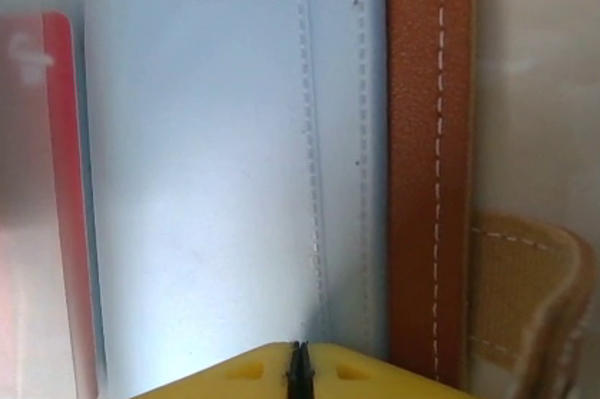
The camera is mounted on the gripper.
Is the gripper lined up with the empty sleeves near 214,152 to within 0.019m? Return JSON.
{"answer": false}
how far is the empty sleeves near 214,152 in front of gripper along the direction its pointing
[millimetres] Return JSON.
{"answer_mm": 16}
